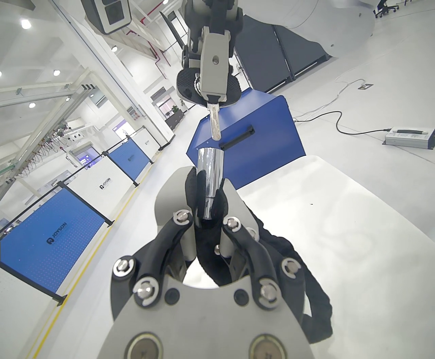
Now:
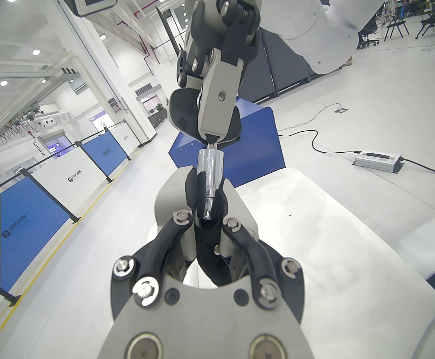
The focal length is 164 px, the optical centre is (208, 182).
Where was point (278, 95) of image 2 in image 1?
[294, 78]
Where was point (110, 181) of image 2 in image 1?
[136, 184]
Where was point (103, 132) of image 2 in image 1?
[126, 139]
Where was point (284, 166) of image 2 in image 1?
[304, 154]
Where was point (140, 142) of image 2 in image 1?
[160, 145]
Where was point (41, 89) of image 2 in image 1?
[66, 107]
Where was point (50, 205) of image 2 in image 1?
[86, 212]
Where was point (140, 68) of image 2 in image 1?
[153, 74]
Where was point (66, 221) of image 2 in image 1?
[102, 225]
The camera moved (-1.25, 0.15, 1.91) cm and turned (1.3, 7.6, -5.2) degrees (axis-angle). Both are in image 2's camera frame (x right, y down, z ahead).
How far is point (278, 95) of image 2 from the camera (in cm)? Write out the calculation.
Same point in image 1: (294, 78)
Lens distortion: small
Without the rotation = (294, 78) rotated by (-1.3, -7.6, 5.2) degrees = (275, 96)
Shift in x = 275 - 278 = -3 px, too small to triangulate
Depth by eye ≈ 372.5 cm
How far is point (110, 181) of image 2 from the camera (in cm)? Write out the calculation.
Same point in image 1: (136, 184)
Lens distortion: small
Without the rotation = (136, 184) rotated by (-1.3, -7.6, 5.2) degrees = (108, 180)
Shift in x = 108 - 110 = -2 px, too small to triangulate
Depth by eye ≈ 414.5 cm
